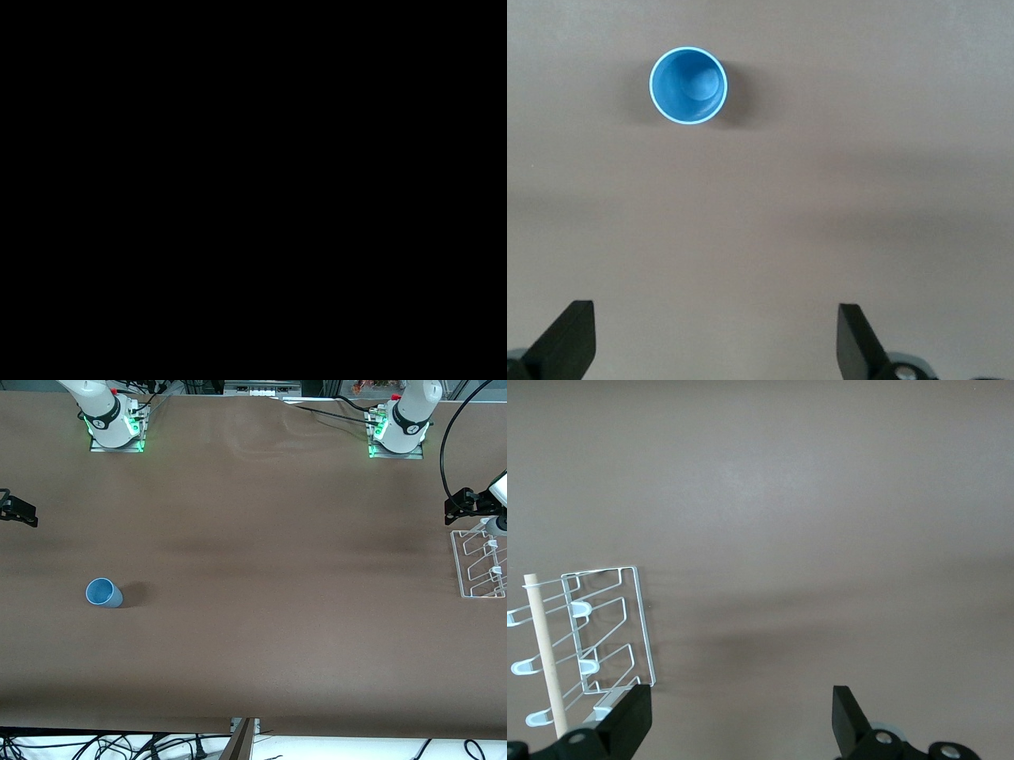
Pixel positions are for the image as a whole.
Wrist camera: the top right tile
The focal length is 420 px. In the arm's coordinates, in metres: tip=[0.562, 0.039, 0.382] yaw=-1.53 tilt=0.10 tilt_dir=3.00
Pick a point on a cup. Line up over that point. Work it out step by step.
Cup: at (689, 86)
Spot straight below the gripper: (740, 145)
Error right in the image ≈ -0.063 m
Error up in the image ≈ 0.077 m
Image right, in the arm's axes = (cos(yaw), sin(yaw)) = (cos(-1.53), sin(-1.53)) = (0.041, -0.999)
Image up, in the arm's axes = (-sin(yaw), cos(yaw)) = (0.999, 0.041)
Move = error right × image right + error up × image up = -0.063 × (0.041, -0.999) + 0.077 × (0.999, 0.041) = (0.074, 0.066) m
Target = tip + move = (0.562, 0.039) + (0.074, 0.066) = (0.636, 0.105) m
Distance to move = √(0.074² + 0.066²) = 0.099 m
Lined up to begin with (within 0.02 m)? 0.099 ≥ 0.02, so no
